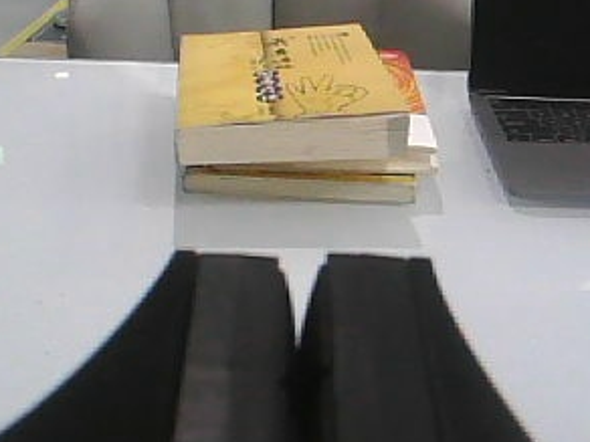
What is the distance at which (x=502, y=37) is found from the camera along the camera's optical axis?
0.817m

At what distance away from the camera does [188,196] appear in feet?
2.144

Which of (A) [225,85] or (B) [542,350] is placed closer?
(B) [542,350]

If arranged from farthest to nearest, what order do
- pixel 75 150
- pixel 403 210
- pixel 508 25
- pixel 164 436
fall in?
pixel 508 25 > pixel 75 150 > pixel 403 210 > pixel 164 436

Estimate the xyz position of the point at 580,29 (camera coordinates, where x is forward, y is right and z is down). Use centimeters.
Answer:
(81.3, 23.8, -15.9)

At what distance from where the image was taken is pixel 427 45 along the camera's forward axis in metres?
1.128

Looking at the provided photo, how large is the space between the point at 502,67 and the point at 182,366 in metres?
0.768

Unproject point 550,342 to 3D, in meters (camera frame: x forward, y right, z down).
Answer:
(0.504, 0.127, 0.059)

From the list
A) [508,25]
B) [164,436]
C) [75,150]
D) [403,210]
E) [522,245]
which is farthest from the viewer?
[508,25]

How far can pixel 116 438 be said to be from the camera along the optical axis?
0.258 feet

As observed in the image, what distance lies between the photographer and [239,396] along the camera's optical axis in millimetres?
89

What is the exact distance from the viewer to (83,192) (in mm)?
659

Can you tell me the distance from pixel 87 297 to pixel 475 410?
1.541ft

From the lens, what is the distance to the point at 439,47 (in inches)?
43.87

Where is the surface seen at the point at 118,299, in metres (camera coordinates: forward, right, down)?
(0.539, -0.094, 0.041)

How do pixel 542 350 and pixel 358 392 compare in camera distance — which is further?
pixel 542 350

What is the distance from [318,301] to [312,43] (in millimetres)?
662

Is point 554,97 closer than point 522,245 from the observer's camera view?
No

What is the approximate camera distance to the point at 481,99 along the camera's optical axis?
81.6 centimetres

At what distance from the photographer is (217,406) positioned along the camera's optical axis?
8.6cm

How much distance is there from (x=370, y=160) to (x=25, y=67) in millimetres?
414

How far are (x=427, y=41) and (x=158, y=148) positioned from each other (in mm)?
493

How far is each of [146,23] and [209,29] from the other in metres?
0.085
